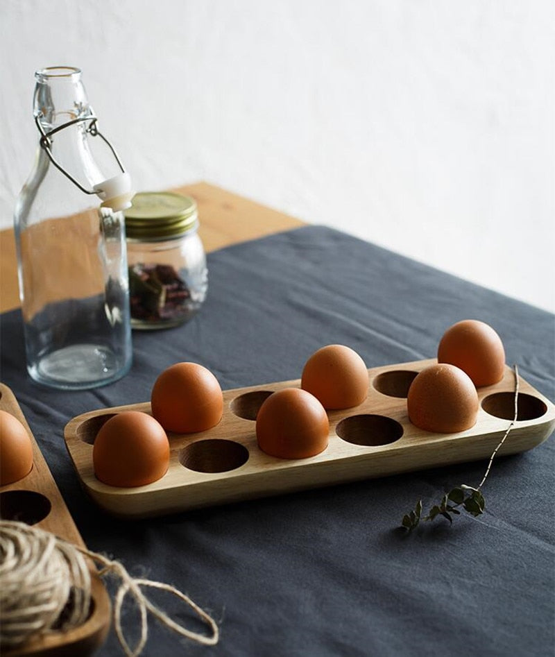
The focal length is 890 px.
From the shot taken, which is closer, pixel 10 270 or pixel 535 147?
pixel 10 270

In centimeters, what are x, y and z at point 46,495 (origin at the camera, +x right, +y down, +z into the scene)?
(-17, 12, 65)

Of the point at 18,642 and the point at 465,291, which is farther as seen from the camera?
the point at 465,291

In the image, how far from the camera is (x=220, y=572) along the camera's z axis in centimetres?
62

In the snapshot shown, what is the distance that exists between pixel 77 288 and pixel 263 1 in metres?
1.20

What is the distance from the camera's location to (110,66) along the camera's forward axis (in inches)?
66.4

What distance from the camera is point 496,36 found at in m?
2.13

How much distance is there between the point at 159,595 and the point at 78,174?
437mm

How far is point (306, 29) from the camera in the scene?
2.01 meters

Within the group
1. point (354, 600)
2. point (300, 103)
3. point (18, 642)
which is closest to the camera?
point (18, 642)

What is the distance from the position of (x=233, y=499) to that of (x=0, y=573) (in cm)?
22

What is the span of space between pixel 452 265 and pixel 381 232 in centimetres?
21

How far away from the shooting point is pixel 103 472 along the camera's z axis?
650 millimetres

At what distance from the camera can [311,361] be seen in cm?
78

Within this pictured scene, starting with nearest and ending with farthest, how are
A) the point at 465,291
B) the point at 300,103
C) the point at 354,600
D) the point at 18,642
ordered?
the point at 18,642 < the point at 354,600 < the point at 465,291 < the point at 300,103

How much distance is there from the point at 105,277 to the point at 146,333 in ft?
0.36

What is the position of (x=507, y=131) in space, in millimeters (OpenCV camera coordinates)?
(572, -490, 2211)

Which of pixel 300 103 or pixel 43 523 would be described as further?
pixel 300 103

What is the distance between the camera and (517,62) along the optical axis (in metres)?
2.14

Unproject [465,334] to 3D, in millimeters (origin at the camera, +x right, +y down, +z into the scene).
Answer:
(172, 5, 815)

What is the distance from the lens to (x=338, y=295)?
3.64 feet

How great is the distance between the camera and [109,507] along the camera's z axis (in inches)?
25.6

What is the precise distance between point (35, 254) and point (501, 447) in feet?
1.62
